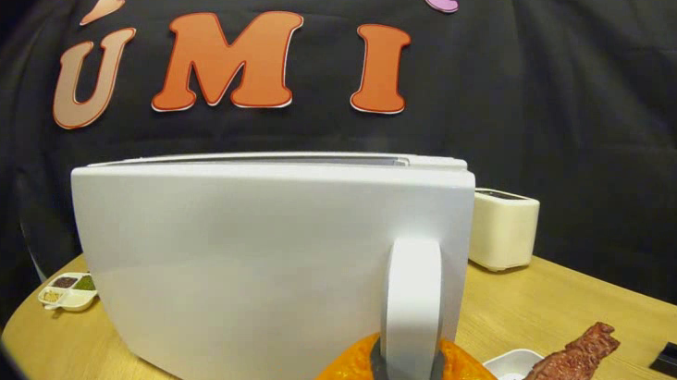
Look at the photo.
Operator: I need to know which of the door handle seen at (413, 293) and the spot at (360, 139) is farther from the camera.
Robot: The spot at (360, 139).
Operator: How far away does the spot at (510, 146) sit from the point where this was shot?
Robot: 91.7 cm.
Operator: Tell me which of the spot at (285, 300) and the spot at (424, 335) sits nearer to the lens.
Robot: The spot at (424, 335).
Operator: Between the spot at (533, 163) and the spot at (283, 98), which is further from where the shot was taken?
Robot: The spot at (533, 163).
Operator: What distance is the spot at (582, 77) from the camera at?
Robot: 70.7 cm.
